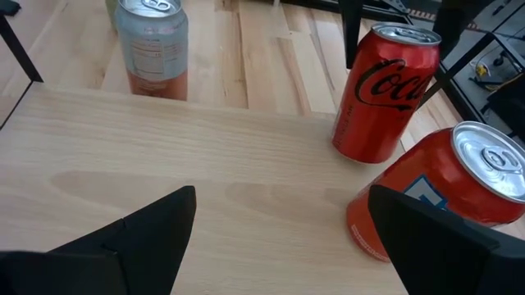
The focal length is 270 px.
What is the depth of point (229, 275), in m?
0.205
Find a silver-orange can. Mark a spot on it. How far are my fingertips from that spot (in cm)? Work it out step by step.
Where the fingertips would meet: pixel (286, 194), depth ≈ 10.9 cm
Silver-orange can: pixel (150, 20), depth ≈ 23.7 cm
Forward = object depth - fingertip depth = 23.7 - 10.9 = 12.8 cm
Right of the fingertips ≈ -10.9 cm
Down from the fingertips ≈ -13.5 cm
Distance = √(forward² + right² + down²) = √(12.8² + (-10.9)² + (-13.5)²) = 21.6 cm
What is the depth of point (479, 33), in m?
3.036
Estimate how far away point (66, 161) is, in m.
0.228
